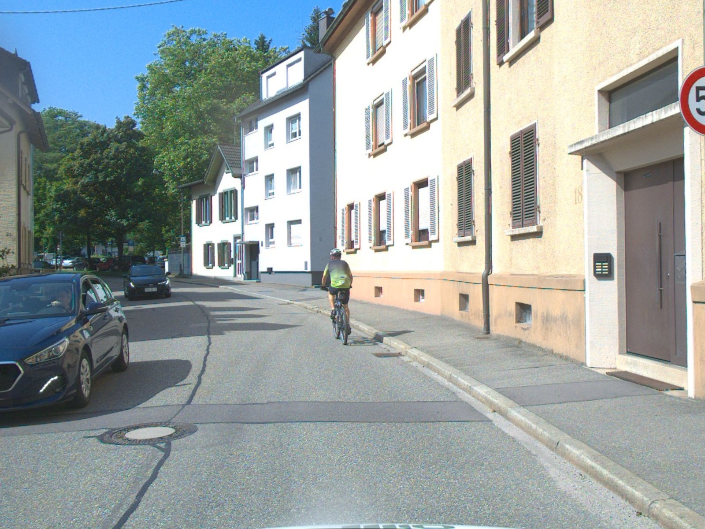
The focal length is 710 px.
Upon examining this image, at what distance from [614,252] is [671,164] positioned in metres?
1.31

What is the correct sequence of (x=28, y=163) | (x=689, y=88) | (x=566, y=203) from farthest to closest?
1. (x=28, y=163)
2. (x=566, y=203)
3. (x=689, y=88)

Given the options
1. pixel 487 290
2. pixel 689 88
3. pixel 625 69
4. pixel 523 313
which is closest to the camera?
pixel 689 88

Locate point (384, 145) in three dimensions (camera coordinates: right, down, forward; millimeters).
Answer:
(939, -3397, 21275)

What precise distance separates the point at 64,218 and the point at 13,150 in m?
41.2

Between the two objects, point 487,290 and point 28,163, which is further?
point 28,163

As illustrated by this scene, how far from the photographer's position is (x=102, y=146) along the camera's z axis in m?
65.5

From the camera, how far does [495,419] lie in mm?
7102

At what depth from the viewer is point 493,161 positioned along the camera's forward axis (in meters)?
13.3

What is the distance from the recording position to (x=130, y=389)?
354 inches

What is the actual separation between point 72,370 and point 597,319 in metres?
6.35

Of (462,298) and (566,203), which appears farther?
(462,298)

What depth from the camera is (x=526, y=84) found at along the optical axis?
11.5 m

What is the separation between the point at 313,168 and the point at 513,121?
2678 centimetres

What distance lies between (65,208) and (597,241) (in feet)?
229

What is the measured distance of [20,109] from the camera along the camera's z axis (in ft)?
84.2

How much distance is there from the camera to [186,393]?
8337mm

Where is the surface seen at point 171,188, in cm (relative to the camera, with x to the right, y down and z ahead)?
(-1610, -646, 6334)

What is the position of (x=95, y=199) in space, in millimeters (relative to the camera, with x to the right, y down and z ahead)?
(-24205, -5824, 67353)

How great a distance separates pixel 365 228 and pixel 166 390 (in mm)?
15466

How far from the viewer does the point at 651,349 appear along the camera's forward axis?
334 inches

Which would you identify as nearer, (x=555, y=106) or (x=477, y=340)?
(x=555, y=106)

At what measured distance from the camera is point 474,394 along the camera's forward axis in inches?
330
